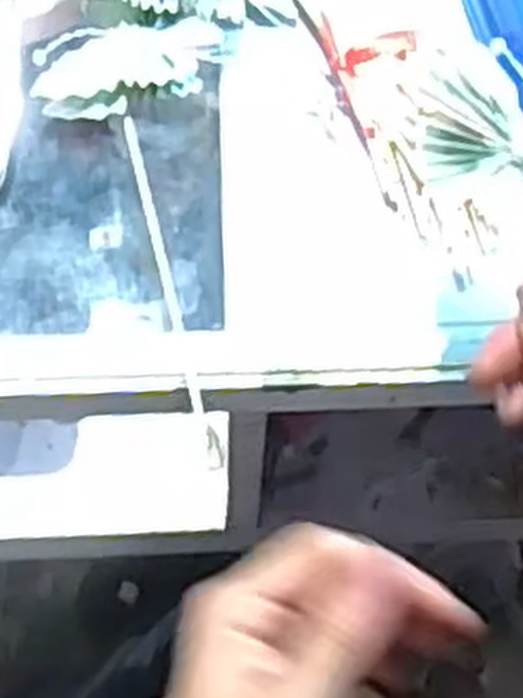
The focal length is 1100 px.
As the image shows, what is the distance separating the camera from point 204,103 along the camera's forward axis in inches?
20.03

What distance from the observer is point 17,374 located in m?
0.451

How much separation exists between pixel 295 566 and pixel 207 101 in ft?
0.787

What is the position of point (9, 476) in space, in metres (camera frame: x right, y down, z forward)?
(-0.134, 0.067, 0.603)

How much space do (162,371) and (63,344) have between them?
1.70 inches

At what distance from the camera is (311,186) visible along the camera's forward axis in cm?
49.3

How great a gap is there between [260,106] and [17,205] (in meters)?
0.121

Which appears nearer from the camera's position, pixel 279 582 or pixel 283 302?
pixel 279 582

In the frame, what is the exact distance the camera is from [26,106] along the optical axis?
0.493 m

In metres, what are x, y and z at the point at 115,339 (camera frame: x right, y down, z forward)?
(-0.059, -0.004, 0.454)

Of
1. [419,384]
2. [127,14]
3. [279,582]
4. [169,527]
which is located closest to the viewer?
[279,582]

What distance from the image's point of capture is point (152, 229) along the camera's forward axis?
474mm

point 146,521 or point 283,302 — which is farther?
point 146,521

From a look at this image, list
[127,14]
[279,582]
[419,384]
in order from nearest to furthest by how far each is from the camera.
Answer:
[279,582]
[419,384]
[127,14]

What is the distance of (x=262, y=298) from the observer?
467 millimetres

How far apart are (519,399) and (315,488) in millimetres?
234

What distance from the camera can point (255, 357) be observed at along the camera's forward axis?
17.74 inches

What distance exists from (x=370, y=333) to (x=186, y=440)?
0.576 feet

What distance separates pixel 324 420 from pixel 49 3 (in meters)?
0.261

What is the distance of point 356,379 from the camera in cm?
44.9

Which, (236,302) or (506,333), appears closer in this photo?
(506,333)

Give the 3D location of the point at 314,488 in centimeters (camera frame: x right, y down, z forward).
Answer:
(2.8, 7.3, 59.6)

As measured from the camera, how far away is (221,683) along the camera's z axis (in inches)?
13.90
